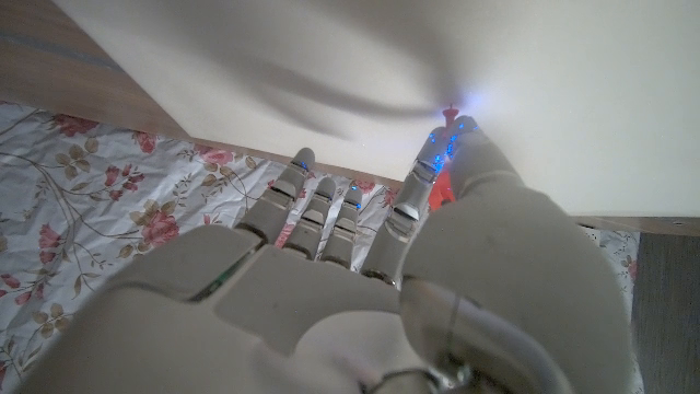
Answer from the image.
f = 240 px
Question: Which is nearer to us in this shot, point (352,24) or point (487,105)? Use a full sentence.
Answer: Of point (352,24) and point (487,105), the camera is closer to point (352,24).

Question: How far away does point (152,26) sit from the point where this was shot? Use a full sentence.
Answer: Relative to the camera, point (152,26) sits at a depth of 0.113 m.

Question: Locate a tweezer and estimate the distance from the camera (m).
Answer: I don't see a tweezer.

